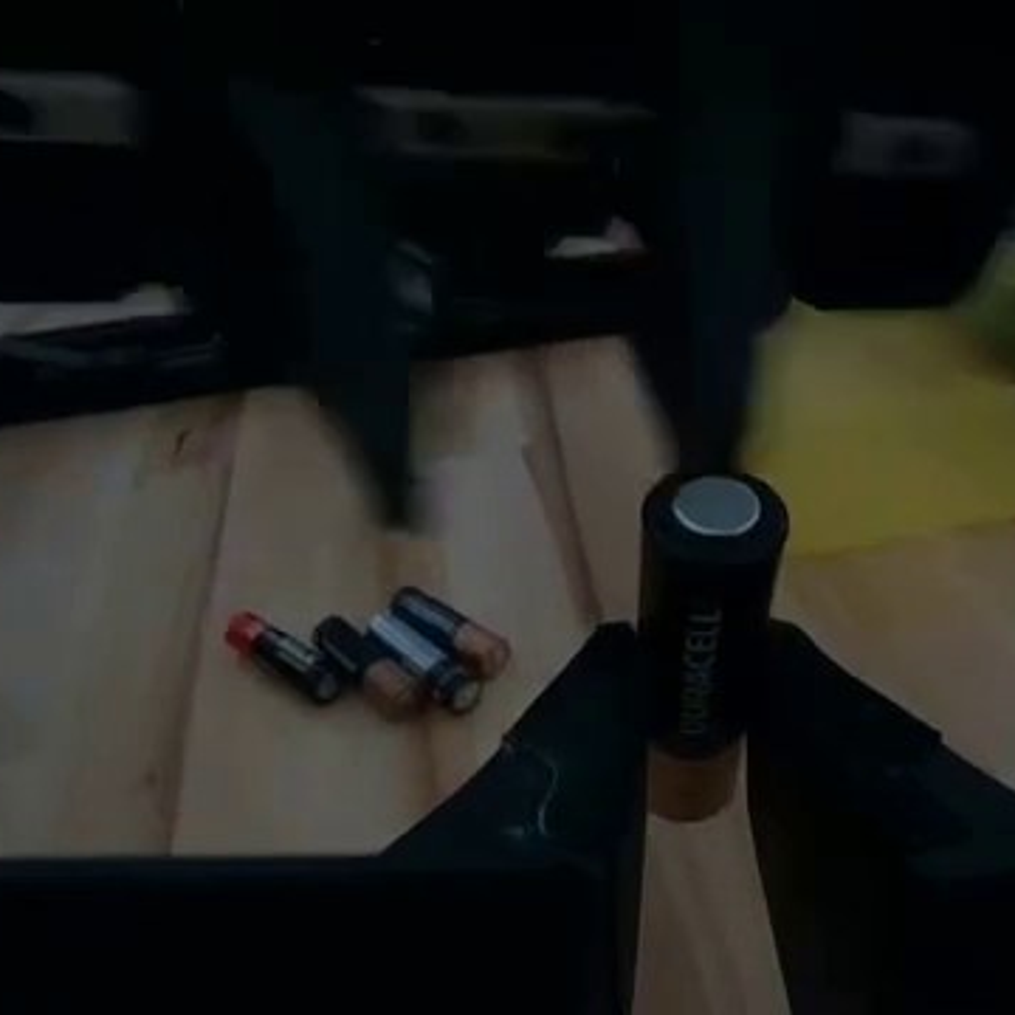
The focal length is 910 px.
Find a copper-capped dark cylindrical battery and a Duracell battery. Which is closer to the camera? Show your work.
Copper-capped dark cylindrical battery: pixel (359, 658), depth ≈ 30.6 cm
Duracell battery: pixel (711, 517), depth ≈ 8.7 cm
Compare the depths: 8.7 < 30.6
Answer: Duracell battery
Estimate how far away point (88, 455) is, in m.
0.438
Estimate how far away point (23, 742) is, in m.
0.298
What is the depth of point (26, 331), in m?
0.506
